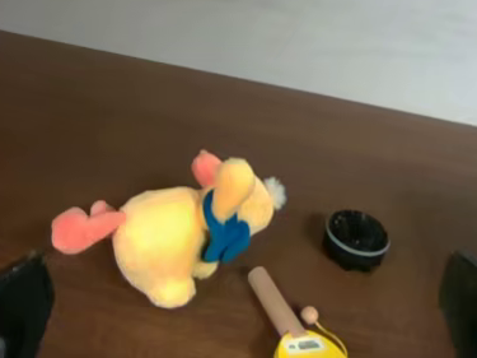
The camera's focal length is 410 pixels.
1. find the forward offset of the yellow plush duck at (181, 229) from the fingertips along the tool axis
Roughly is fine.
Roughly 0.14 m ahead of the tips.
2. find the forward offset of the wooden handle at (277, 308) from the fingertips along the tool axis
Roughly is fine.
Roughly 0.12 m ahead of the tips.
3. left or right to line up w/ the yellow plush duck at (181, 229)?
I'd say left.
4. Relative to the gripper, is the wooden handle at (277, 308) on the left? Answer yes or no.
No.
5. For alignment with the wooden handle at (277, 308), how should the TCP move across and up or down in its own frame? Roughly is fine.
The in-plane displacement from the gripper axis to the wooden handle at (277, 308) amounts to 0.02 m to the right and 0.16 m down.
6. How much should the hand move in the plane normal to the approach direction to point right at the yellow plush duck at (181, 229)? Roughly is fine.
Move the gripper 0.04 m to the left and 0.10 m down.
